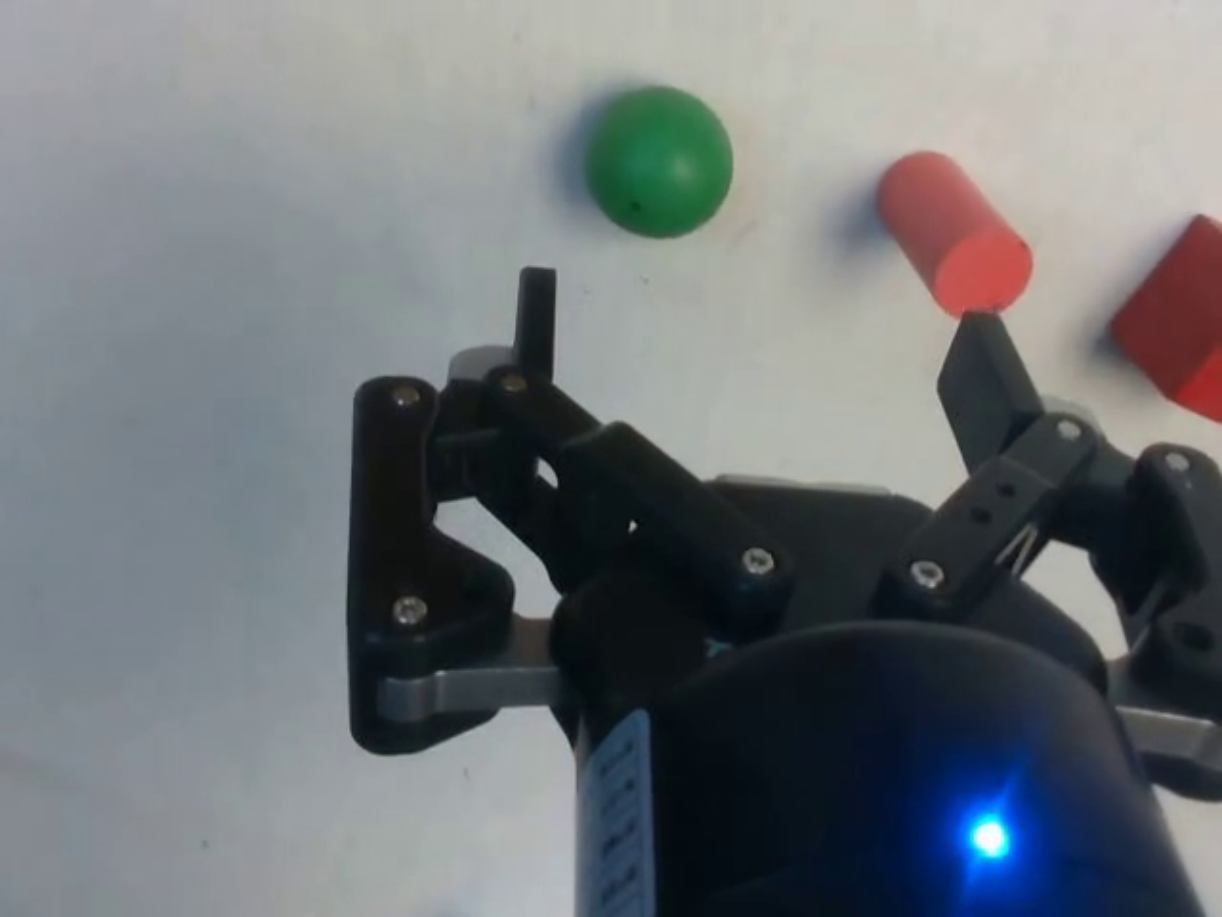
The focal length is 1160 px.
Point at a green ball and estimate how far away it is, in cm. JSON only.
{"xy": [659, 157], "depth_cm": 32.9}
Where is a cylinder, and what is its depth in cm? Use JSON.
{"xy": [974, 262], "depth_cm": 33.2}
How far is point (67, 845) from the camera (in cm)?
54.5
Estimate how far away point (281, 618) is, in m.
0.47
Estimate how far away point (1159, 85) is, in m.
0.37
